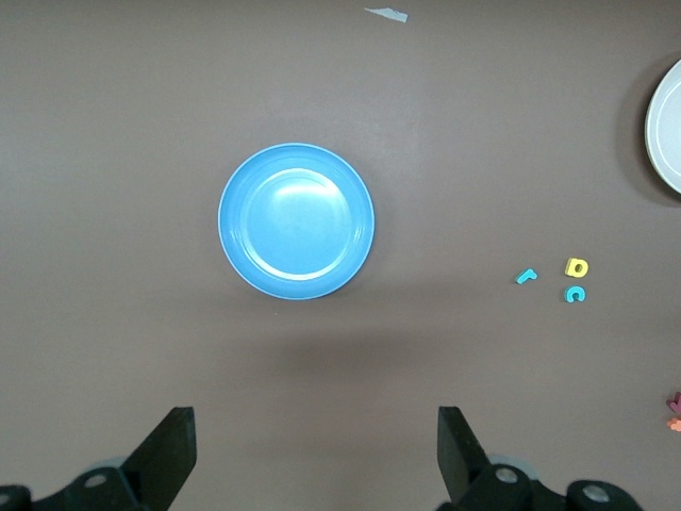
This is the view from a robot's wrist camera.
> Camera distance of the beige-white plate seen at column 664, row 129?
Roughly 0.524 m.
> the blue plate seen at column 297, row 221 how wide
It's about 0.199 m across.
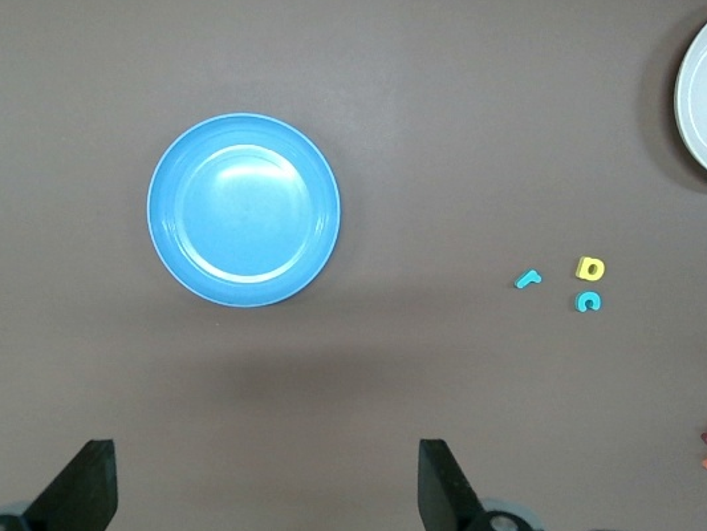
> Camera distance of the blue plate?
Roughly 0.544 m.
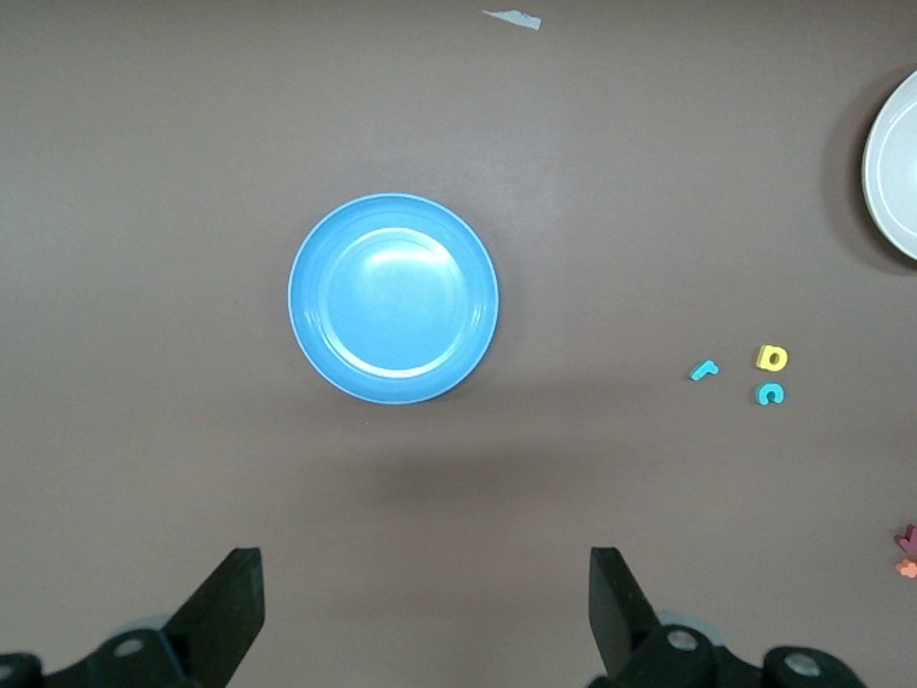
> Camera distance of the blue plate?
Roughly 0.541 m.
